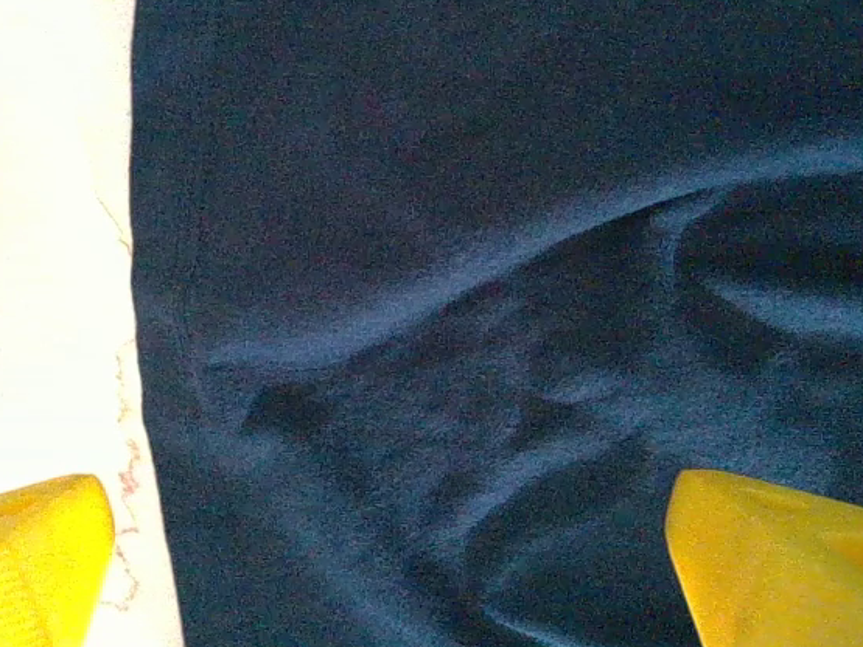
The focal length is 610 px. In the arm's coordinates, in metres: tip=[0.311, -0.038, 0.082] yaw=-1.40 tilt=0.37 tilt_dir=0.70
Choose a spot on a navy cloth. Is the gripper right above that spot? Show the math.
Navy cloth: at (501, 216)
Spot straight below the gripper: (434, 382)
Error right in the image ≈ 0.016 m
Error up in the image ≈ 0.042 m
Image right, in the arm's axes = (cos(yaw), sin(yaw)) = (cos(-1.40), sin(-1.40)) = (0.170, -0.985)
Image up, in the arm's axes = (-sin(yaw), cos(yaw)) = (0.985, 0.170)
Move = error right × image right + error up × image up = 0.016 × (0.170, -0.985) + 0.042 × (0.985, 0.170) = (0.044, -0.009) m
Goal = tip + move = (0.311, -0.038) + (0.044, -0.009) = (0.355, -0.047) m
Length of the move = √(0.044² + (-0.009)²) = 0.045 m
Lined up (within 0.02 m)? 0.045 ≥ 0.02, so no
